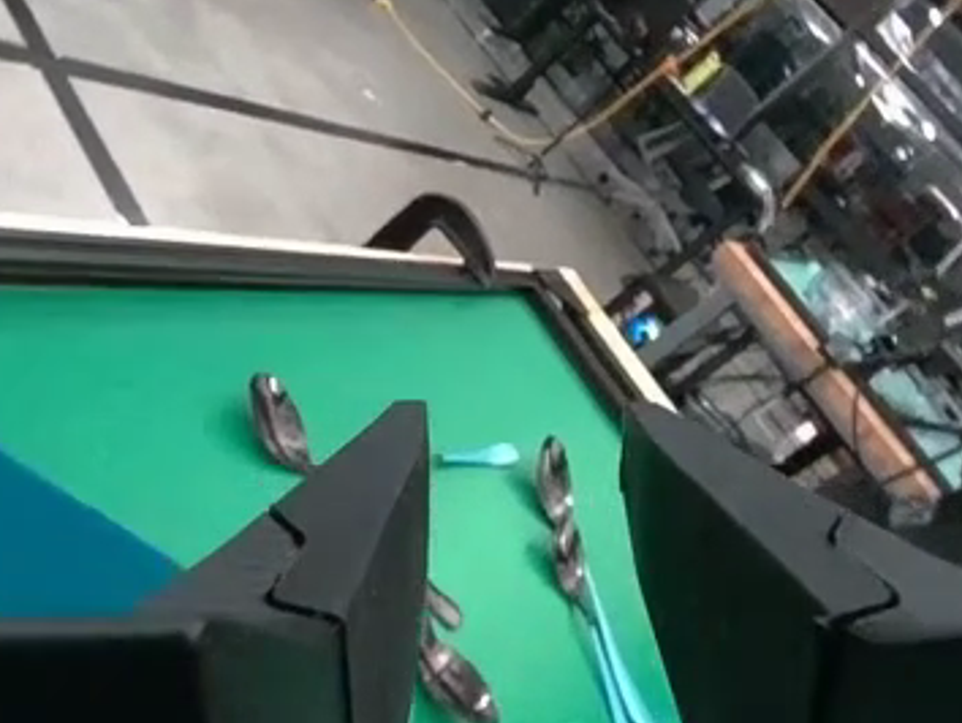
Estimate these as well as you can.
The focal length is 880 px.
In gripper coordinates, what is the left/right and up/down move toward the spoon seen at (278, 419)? Move 0.097 m to the left and 0.161 m down.
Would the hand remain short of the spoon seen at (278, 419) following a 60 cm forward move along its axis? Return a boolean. false
